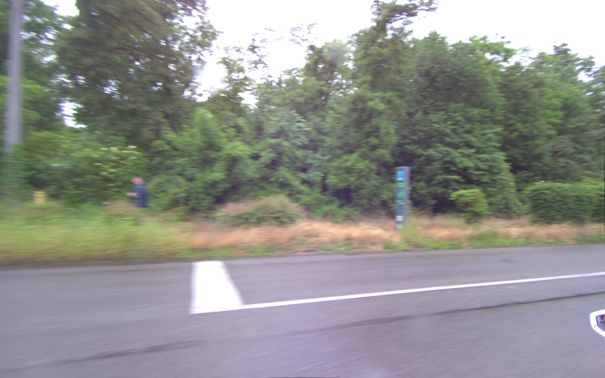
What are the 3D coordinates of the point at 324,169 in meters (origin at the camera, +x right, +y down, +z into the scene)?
(0.98, -1.03, 15.60)

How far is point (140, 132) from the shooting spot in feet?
52.3

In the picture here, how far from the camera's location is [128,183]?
1412 cm

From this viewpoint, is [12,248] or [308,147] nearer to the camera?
[12,248]

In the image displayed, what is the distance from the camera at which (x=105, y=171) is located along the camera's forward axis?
1328cm

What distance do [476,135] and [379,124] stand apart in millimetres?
6835

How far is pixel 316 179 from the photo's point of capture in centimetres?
1496

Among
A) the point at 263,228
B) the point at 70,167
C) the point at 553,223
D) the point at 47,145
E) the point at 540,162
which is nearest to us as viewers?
the point at 263,228

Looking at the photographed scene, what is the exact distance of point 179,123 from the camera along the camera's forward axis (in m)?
20.0

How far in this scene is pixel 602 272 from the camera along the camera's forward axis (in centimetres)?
590

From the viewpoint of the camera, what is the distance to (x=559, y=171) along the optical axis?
2099cm

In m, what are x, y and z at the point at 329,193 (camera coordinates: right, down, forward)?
(1.21, 0.13, 15.21)

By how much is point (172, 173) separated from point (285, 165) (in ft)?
18.7

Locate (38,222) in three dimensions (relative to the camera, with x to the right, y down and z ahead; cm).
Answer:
(-532, 60, 621)

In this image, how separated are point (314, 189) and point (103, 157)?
9605 mm

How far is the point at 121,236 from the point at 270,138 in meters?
8.81

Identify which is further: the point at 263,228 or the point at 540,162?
the point at 540,162

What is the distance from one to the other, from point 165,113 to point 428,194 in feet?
50.5

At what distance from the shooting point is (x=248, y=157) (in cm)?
1404

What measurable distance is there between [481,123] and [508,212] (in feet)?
17.8

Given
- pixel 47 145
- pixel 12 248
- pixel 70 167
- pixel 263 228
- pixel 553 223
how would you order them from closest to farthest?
pixel 12 248, pixel 263 228, pixel 553 223, pixel 70 167, pixel 47 145

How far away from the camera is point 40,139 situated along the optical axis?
16666 mm
